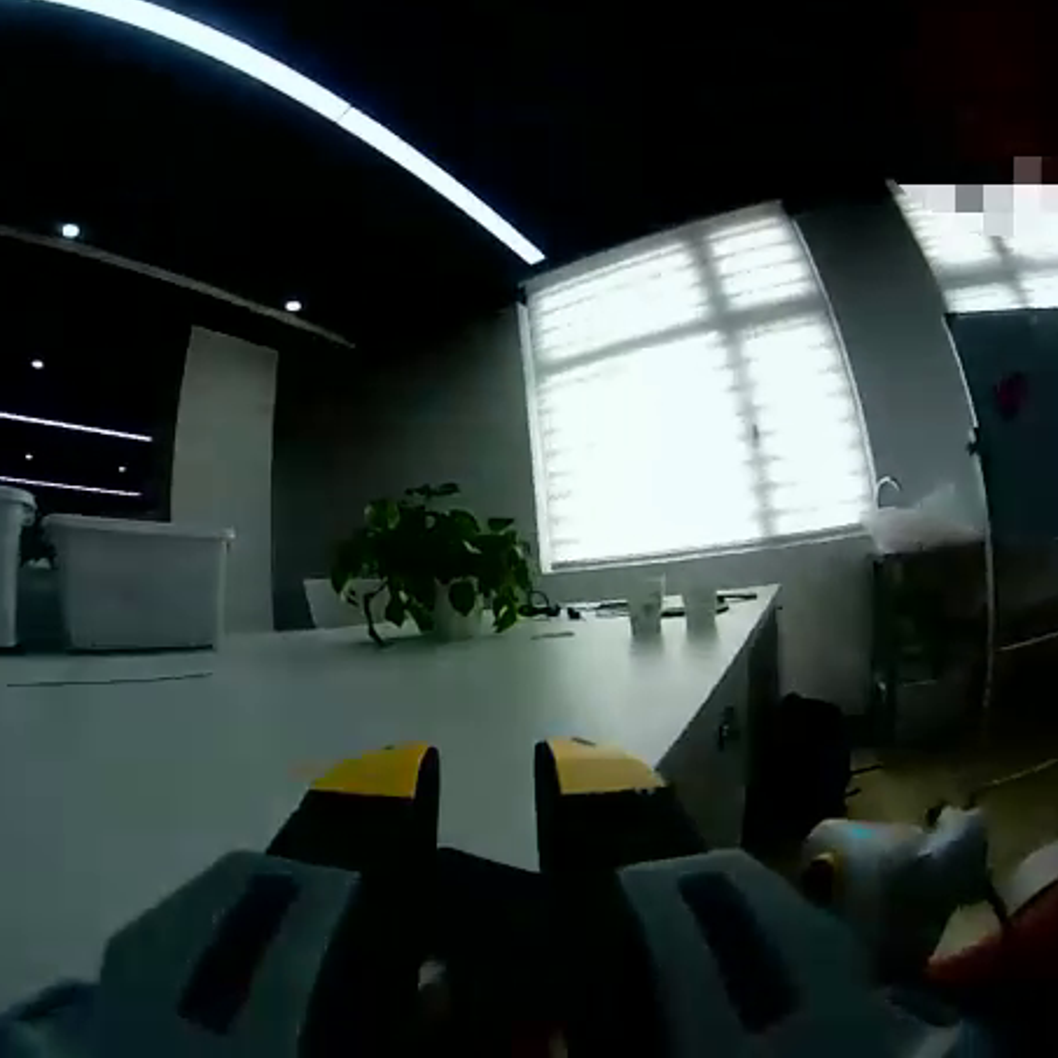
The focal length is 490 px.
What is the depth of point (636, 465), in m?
2.443
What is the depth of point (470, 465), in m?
3.034
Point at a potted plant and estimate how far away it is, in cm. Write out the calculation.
Pixel: (444, 566)
Opposite edges: (333, 571), (526, 553)
Size in pixels = sqrt((526 - 333)^2 + (571 - 553)^2) = 194 px
True size ≈ 40.1 cm
Depth = focal length * true size / size in pixels = 490 * 40.1 / 194 = 101.3 cm
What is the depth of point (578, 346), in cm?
273.2
